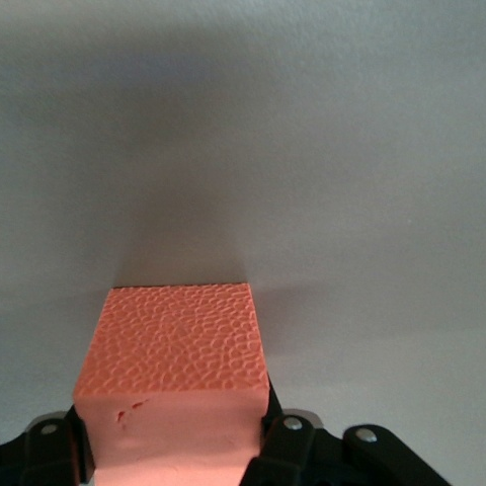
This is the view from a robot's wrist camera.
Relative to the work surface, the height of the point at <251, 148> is 0 millimetres.
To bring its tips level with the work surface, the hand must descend 23 millimetres.
